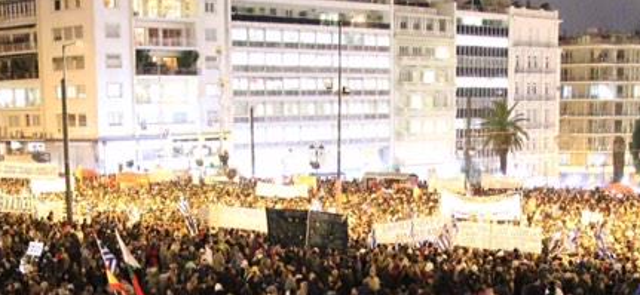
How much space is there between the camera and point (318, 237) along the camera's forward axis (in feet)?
78.4

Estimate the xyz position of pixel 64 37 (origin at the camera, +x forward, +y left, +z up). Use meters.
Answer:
(69.86, 18.33, 7.86)

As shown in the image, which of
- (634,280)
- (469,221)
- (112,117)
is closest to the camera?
(634,280)

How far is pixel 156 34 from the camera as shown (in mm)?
71799

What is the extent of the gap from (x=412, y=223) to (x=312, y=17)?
57.7 metres

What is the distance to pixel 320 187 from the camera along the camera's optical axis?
4161 cm

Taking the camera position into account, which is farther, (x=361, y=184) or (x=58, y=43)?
(x=58, y=43)

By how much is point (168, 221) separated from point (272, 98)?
4755cm

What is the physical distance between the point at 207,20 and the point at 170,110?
24.9ft

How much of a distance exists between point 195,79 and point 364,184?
103ft

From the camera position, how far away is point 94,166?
69199 mm

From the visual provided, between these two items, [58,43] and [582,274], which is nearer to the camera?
[582,274]

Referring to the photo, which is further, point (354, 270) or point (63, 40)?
point (63, 40)

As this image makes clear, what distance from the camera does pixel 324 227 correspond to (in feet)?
78.2

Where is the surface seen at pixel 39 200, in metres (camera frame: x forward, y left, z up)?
(33.97, 9.90, -1.87)

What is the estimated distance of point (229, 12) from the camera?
75352mm

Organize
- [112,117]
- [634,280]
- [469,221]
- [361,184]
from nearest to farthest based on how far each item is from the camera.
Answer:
[634,280]
[469,221]
[361,184]
[112,117]

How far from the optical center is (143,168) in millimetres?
70841

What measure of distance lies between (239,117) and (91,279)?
55.8 metres

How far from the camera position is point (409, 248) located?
23531 mm

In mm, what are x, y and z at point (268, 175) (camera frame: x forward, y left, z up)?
(77275, 4154, -2243)

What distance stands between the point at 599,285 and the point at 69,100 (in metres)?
57.8

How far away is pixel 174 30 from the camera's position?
7251cm
